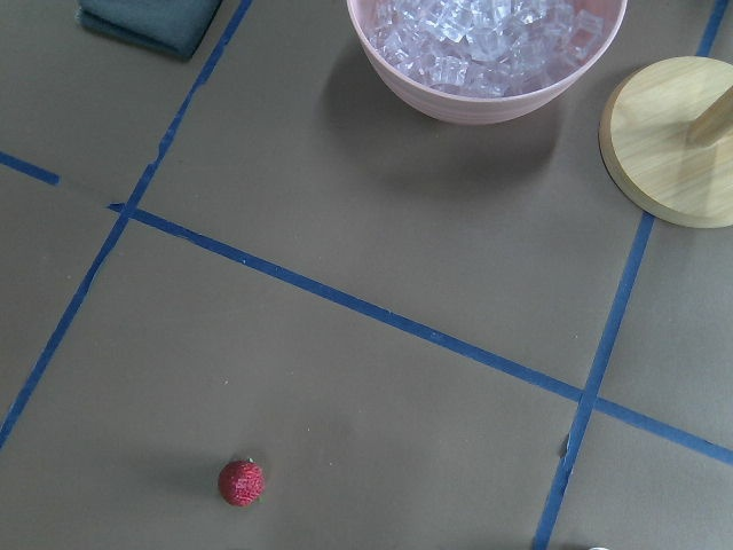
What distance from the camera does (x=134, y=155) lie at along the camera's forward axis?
18.09 inches

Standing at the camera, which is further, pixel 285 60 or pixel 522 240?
pixel 285 60

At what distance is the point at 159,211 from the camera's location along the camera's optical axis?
0.445 m

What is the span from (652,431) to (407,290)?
0.674 ft

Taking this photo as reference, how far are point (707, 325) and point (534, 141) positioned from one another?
196mm

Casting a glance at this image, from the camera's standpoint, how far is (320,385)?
404 mm

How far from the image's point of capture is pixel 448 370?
15.82 inches

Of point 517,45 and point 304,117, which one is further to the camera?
point 304,117

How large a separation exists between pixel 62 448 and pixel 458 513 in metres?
0.300

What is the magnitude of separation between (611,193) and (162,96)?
1.293ft

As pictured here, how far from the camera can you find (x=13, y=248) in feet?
1.457

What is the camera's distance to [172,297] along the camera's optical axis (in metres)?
0.427

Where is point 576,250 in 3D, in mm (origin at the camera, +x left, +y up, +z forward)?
(-165, 18, 419)

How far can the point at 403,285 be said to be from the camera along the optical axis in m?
0.419

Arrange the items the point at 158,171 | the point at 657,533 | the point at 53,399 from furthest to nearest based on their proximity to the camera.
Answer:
the point at 158,171 > the point at 53,399 > the point at 657,533

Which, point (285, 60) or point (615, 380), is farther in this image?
point (285, 60)

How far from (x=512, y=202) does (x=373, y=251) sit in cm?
12.0

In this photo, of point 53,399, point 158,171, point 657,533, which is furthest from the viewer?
point 158,171

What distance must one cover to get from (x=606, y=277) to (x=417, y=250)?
5.84 inches

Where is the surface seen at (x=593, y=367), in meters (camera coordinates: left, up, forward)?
(-0.169, -0.070, 0.397)

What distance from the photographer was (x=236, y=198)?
44.5 centimetres

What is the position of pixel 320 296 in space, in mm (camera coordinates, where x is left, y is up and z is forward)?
(38, -18, 421)

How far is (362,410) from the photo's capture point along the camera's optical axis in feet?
1.305
